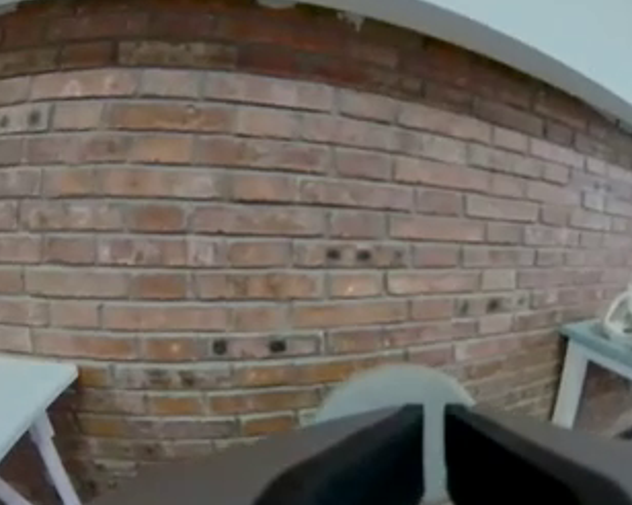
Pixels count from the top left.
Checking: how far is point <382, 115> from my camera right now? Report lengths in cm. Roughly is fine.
approximately 58 centimetres
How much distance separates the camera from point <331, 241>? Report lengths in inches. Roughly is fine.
approximately 24 inches
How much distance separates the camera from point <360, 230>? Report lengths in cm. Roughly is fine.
approximately 61 centimetres
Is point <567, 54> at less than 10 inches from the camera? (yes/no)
no
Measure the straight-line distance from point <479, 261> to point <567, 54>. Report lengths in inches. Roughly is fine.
approximately 21 inches
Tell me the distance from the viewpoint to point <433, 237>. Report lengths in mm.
approximately 625 millimetres
